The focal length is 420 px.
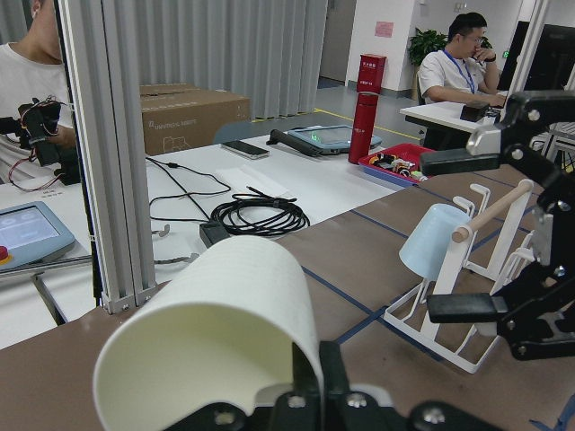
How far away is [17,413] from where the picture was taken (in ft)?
1.348

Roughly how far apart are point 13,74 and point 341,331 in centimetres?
134.7

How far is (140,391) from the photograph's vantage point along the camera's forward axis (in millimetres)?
161

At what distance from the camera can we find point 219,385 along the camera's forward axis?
18.4cm

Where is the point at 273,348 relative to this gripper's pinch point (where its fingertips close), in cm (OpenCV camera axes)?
(-2.0, 0.3, 3.2)

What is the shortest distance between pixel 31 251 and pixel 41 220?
4.71 inches

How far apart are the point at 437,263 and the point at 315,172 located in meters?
0.770

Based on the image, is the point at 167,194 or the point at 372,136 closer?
the point at 167,194

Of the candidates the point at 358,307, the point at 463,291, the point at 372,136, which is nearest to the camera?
the point at 358,307

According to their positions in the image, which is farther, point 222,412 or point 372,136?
point 372,136

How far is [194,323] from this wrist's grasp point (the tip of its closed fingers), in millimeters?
65

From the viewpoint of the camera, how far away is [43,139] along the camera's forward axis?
102.0 centimetres

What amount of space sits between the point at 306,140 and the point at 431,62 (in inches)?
58.75

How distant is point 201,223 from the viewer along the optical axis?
0.938 metres

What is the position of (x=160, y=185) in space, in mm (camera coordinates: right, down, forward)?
(-341, -84, 1098)

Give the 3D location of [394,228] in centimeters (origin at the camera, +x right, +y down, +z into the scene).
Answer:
(20.9, 2.2, 83.0)

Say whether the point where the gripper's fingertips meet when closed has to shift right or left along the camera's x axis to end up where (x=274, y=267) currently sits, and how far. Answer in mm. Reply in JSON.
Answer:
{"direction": "left", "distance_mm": 19}

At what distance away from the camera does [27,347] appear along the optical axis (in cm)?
48.4

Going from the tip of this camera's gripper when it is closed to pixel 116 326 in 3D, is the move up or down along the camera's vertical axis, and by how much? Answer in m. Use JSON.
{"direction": "down", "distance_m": 0.079}

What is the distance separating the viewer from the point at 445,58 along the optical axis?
2472 mm

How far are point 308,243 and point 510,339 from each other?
518 mm

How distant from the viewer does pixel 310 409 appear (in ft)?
0.360

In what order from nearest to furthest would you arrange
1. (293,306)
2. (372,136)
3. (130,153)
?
(293,306) → (130,153) → (372,136)

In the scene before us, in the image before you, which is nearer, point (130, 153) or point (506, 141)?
point (506, 141)

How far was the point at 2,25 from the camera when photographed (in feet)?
8.855

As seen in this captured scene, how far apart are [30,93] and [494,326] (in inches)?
59.73

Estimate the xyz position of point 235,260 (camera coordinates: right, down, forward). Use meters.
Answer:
(-0.022, 0.018, 0.167)
